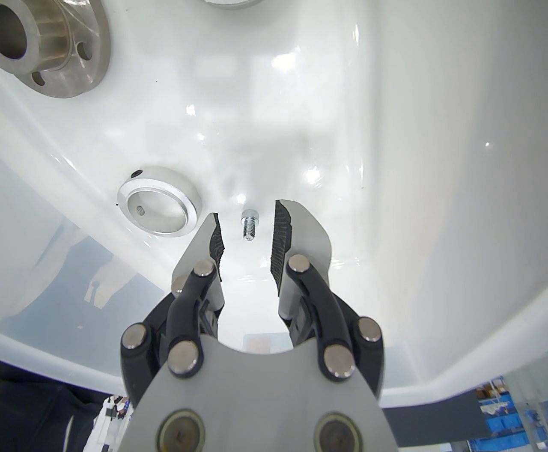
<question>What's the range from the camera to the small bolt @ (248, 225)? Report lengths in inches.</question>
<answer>Looks like 5.6 in.</answer>
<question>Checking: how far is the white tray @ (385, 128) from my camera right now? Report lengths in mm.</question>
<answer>Somewhere near 102 mm.</answer>
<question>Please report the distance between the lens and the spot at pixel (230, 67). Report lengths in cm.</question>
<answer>It's roughly 8.6 cm from the lens.</answer>
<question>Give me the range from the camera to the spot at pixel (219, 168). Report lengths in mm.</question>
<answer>It's 121 mm away.</answer>
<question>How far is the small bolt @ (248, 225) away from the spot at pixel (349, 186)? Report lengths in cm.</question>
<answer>It's about 7.2 cm.</answer>
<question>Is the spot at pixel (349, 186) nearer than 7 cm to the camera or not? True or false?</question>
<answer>False.</answer>
